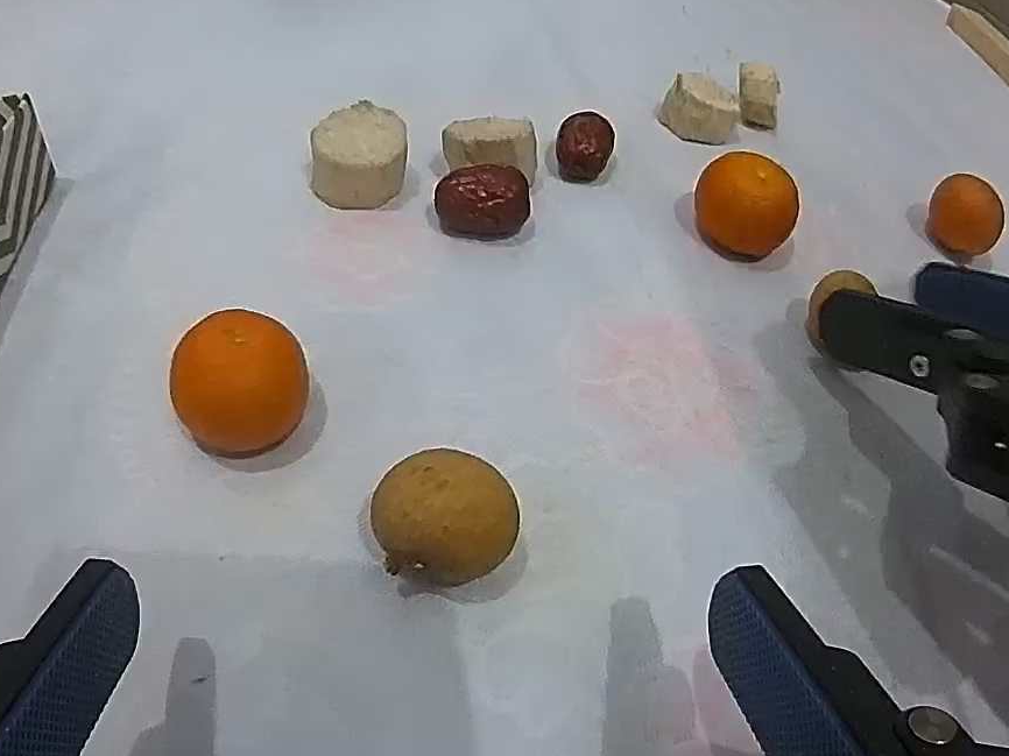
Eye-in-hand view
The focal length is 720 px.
I need the width of the tan round fruit at pixel <446, 517>.
=> Something like 27 millimetres.
